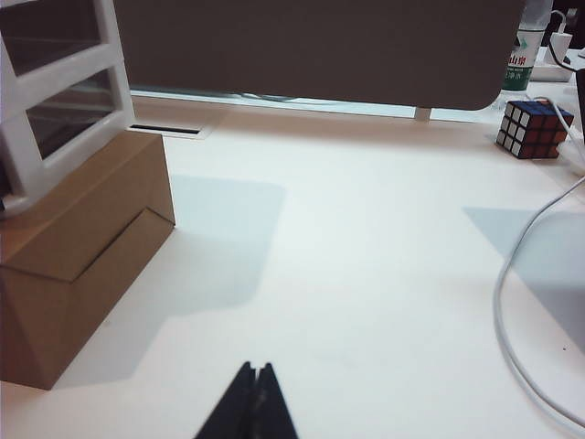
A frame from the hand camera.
Given the box near (x=74, y=265) and the colour cube near (x=532, y=128), return the one farther from the camera. Reply in plain English.
Answer: It's the colour cube.
Assess if pixel (x=154, y=43) is at a larger distance from the camera than pixel (x=222, y=377). (Y/N)
Answer: Y
whats closer to the camera pixel (x=321, y=231) or pixel (x=402, y=418)
Reply in plain English.
Answer: The nearer one is pixel (x=402, y=418).
what depth is pixel (x=253, y=316) at
Reply in plain English.
Answer: It's roughly 29.7 centimeters from the lens.
Looking at this photo, what's the depth of pixel (x=310, y=315)? Reply in plain English.
Answer: Depth: 30.1 centimeters.
Estimate how far from the lens pixel (x=203, y=303) is. Reply in plain English.
Answer: Looks like 30.6 centimeters.
Estimate how far the colour cube near (x=532, y=128) lies from the box near (x=74, y=265) in the physical scene. Reply in plain English.
Answer: approx 54.6 centimeters
